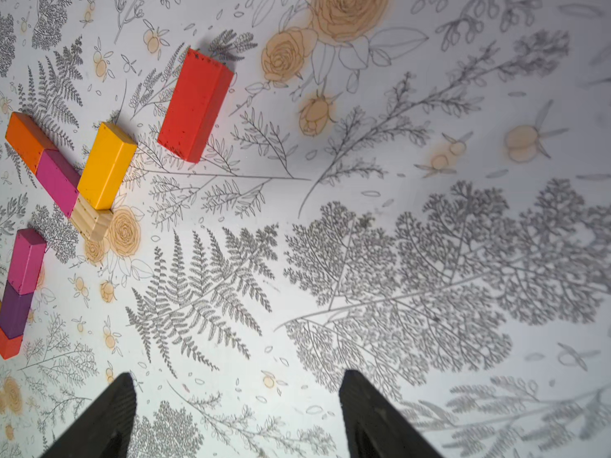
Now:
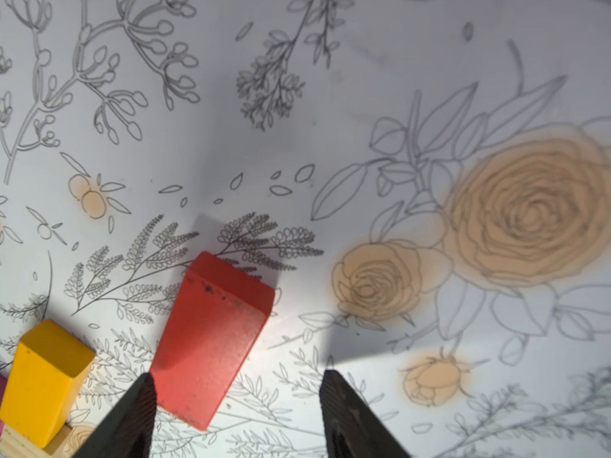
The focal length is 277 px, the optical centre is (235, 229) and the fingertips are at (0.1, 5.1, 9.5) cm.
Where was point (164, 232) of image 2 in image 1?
[184, 52]
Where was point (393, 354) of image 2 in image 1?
[293, 102]
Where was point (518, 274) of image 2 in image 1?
[348, 33]
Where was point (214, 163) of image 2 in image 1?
[210, 7]
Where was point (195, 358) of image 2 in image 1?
[186, 105]
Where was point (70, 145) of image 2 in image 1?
[148, 14]
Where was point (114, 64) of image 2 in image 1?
out of view
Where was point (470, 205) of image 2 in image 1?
[322, 0]
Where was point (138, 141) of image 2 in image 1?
[178, 5]
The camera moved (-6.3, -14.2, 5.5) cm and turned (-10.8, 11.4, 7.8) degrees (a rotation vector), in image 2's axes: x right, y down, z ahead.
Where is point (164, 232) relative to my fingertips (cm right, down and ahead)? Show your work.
In image 1: (184, 52)
Lens distortion: small, but non-square pixels can throw off triangulation
Depth by eye ≈ 10.2 cm
Right of the camera = (x - centre x) · depth / focal length = (164 - 235) · 10.2 / 277 = -2.6 cm
Down from the camera = (y - centre y) · depth / focal length = (232 - 229) · 10.2 / 277 = 0.1 cm
Offset = (right, down, depth) - fingertips = (-2.6, 0.1, 10.2) - (0.1, 5.1, 9.5) = (-2.7, -5.0, 0.7) cm
Would closing now pinch that exact spot? no
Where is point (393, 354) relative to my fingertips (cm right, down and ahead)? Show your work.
In image 1: (293, 102)
Lens distortion: small
With the camera's turn undone = (293, 102) rotated by (10.8, -11.4, -7.8) degrees = (217, 31)
Parallax in y = 31 - 354 = -323 px
Pixels from centre = 31 - 229 = -198 px
Depth = (focal length · move down - pixels from centre · move ahead) / parallax = (277 · (-14.2) - (-198) · 5.5) / (-323) = (-3933.4 - (-1089)) / (-323) = -2844.4 / (-323) = 8.8 cm
Right of the camera ≈ 5.0 cm
Down from the camera ≈ 3.7 cm
Offset = (right, down, depth) - fingertips = (5.0, 3.7, 8.8) - (0.1, 5.1, 9.5) = (4.9, -1.4, -0.7) cm
Would closing now pinch that exact spot? maybe
